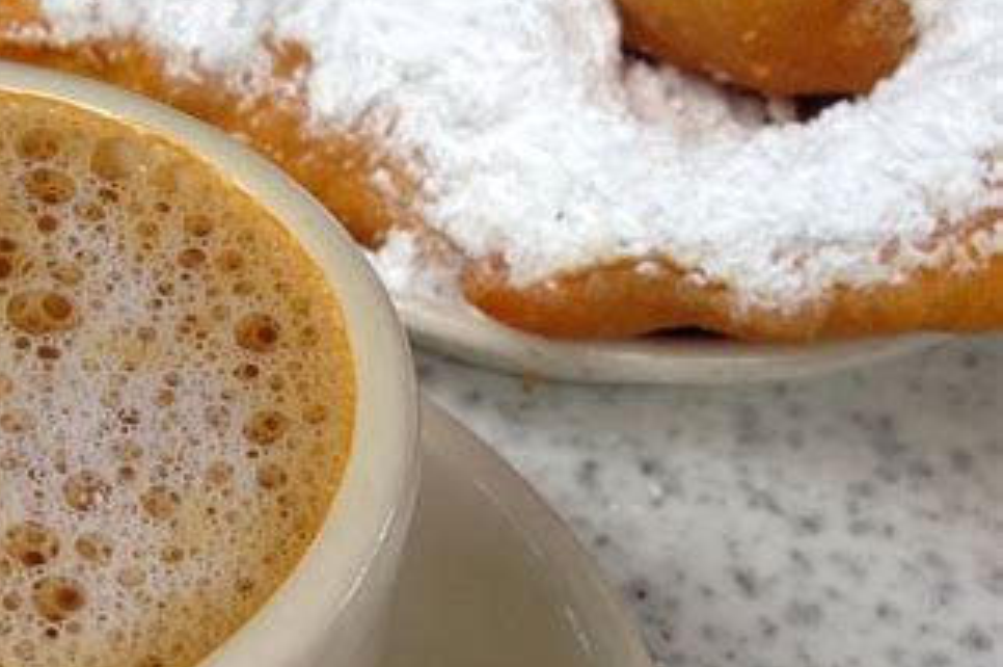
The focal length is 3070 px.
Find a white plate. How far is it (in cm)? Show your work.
Position in the image: (627, 356)
Opposite edges: (409, 331), (932, 344)
Apparent size = sqrt((932 - 409)^2 + (344 - 331)^2) = 523 px
Physical size: about 6.8 cm
Depth = focal length * physical size / apparent size = 3070 * 6.8 / 523 = 39.9 cm
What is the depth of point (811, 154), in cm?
40.6
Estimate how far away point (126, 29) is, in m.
0.42
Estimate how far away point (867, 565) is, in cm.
40.2
